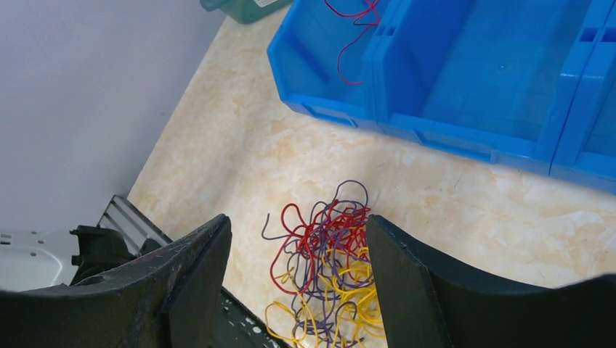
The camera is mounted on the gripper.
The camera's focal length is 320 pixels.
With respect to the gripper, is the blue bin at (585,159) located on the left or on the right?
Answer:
Right
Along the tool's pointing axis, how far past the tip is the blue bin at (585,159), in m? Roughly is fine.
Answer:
Around 0.07 m
